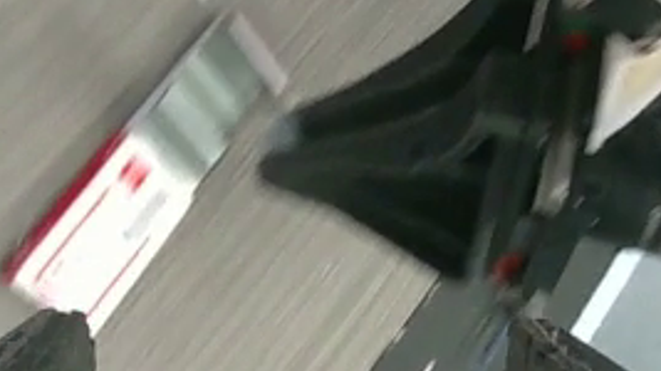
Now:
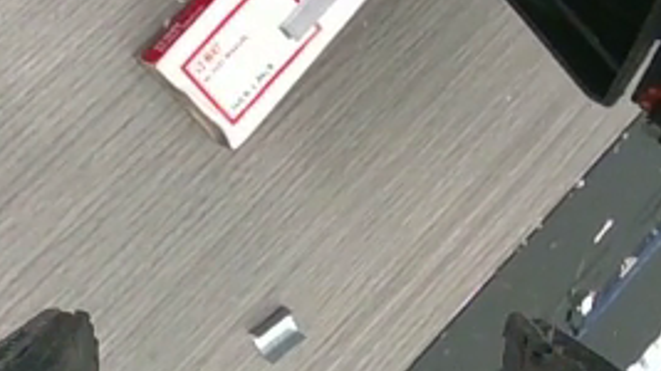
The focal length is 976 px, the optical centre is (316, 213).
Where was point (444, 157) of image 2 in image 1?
[275, 327]
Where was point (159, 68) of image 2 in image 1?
[18, 278]
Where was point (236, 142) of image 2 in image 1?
hidden
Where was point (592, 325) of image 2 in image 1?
out of view
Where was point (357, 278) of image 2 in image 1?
out of view
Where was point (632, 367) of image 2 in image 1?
out of view
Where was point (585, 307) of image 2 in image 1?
out of view
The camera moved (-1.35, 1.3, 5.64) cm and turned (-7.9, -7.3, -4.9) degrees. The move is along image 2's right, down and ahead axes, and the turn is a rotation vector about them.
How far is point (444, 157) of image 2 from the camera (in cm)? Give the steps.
Same point in image 1: (275, 327)
Lens distortion: small
Without the rotation = (275, 327) rotated by (7.9, 7.3, 4.9) degrees = (396, 193)
Disparity in x = 396 − 444 = -48 px
Pixels from centre = 396 − 316 = 80 px
Depth = (focal length × move right − pixels from centre × move ahead) ÷ disparity = (976 × (-1.35) − 80 × 5.64) ÷ (-48) = (-1317.6 − 451.2) ÷ (-48) = -1768.8 ÷ (-48) = 36.9 cm
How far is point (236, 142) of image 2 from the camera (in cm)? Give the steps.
Same point in image 1: hidden, so can't triangulate
Depth by eye ≈ 30.5 cm
